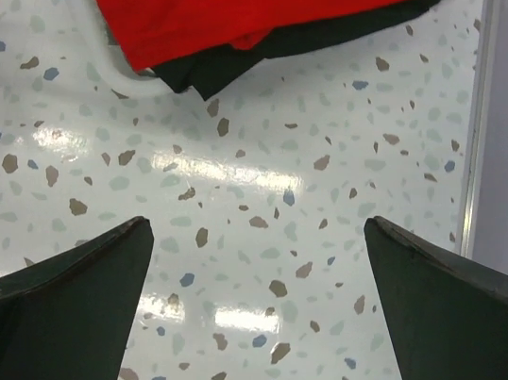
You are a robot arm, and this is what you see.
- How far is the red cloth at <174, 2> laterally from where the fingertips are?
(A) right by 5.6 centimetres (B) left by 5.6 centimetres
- B
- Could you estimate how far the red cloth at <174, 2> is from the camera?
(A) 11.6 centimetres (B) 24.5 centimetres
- B
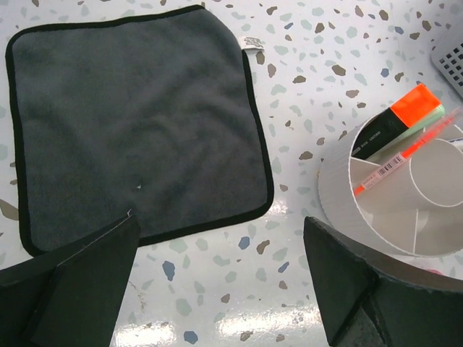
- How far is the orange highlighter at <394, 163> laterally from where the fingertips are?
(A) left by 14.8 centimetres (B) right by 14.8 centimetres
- B
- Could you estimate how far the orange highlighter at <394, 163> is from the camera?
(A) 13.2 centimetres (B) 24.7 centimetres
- B
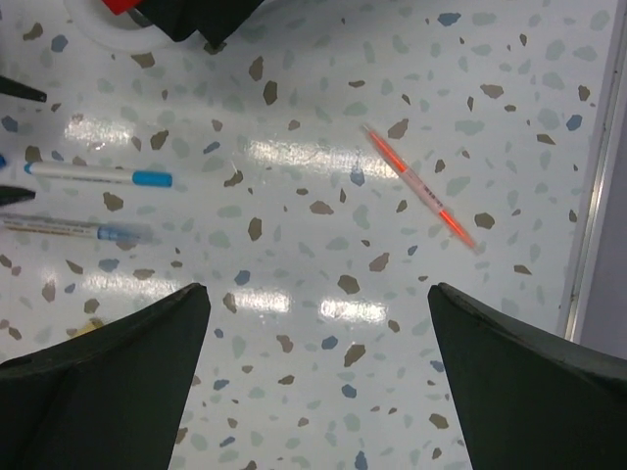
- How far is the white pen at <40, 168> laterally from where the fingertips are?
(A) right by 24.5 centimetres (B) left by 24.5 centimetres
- B
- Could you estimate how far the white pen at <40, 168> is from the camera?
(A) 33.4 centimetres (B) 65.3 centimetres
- A
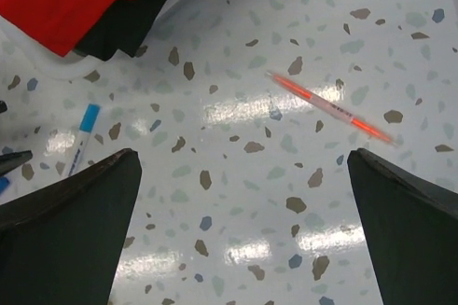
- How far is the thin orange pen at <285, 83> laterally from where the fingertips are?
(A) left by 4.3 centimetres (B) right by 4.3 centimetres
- B
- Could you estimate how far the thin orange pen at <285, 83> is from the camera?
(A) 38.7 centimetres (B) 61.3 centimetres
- A
